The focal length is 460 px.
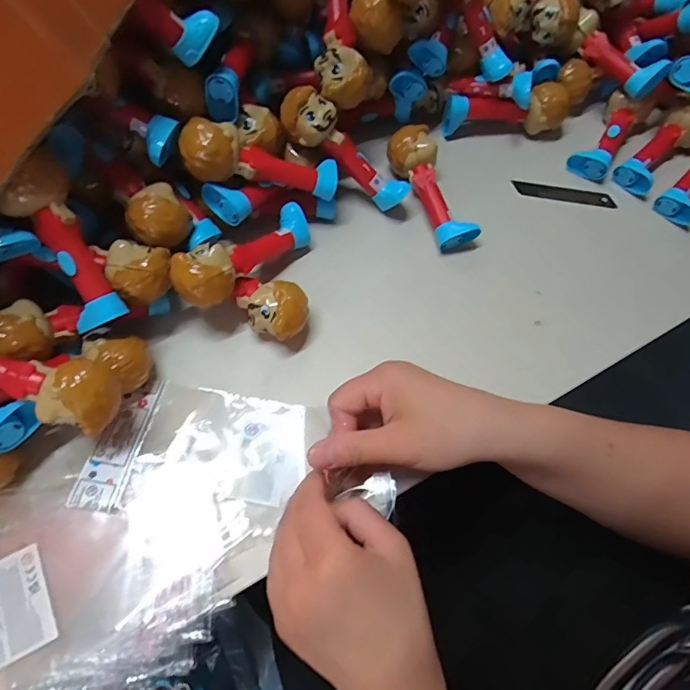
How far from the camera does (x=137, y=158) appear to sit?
1.167 feet

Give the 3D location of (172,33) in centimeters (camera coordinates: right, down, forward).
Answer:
(-11.7, -21.1, 31.6)

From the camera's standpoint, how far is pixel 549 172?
1.534 feet

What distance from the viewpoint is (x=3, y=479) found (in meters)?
0.312

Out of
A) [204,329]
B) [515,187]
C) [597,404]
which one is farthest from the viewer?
[597,404]

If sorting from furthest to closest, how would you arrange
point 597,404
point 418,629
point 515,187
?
point 597,404
point 515,187
point 418,629

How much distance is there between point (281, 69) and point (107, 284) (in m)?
0.251

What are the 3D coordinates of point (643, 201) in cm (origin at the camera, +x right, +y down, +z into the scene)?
(29.3, -14.1, 44.4)

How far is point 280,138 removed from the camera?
396 millimetres

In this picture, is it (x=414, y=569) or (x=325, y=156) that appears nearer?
(x=414, y=569)

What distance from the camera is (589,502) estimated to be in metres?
0.309

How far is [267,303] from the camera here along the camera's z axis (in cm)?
34.8

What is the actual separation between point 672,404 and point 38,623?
170.5 cm

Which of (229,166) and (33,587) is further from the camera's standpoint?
(229,166)

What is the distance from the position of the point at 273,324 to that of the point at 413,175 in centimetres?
20.1

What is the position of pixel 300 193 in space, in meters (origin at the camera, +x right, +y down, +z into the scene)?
(-0.039, -0.132, 0.404)

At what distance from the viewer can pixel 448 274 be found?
16.85 inches

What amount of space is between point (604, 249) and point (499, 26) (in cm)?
24.1

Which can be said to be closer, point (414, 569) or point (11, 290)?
point (414, 569)

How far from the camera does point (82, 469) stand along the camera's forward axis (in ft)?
1.057

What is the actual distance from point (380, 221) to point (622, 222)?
9.63 inches

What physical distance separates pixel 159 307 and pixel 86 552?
0.179 m

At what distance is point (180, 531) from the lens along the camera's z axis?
316mm
